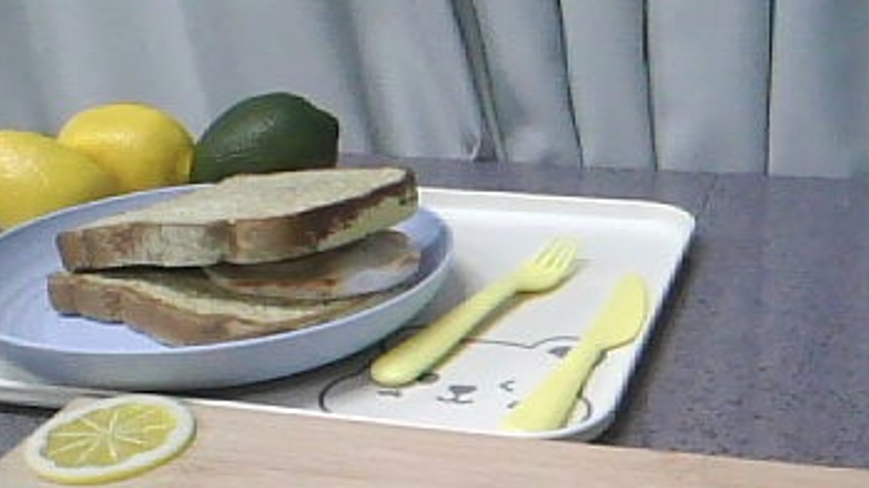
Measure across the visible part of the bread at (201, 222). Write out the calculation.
Real size ≈ 16.3 cm
Opposite edges: (60, 232), (415, 207)
Size in the image = √((415 − 60)² + (232 − 207)²) = 356 px
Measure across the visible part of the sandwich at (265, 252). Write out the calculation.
Real size ≈ 16.1 cm
Opposite edges: (47, 286), (402, 232)
Size in the image = √((402 − 47)² + (286 − 232)²) = 359 px
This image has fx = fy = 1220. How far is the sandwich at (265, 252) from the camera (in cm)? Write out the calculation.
Depth = focal length × real size ÷ size in the image = 1220 × 16.1 ÷ 359 = 54.7 cm
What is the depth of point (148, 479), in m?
0.430
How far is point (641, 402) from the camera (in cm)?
50.5
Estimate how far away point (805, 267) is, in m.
0.632
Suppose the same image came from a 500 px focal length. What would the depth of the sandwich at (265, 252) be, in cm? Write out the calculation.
Depth = focal length × real size ÷ size in the image = 500 × 16.1 ÷ 359 = 22.4 cm
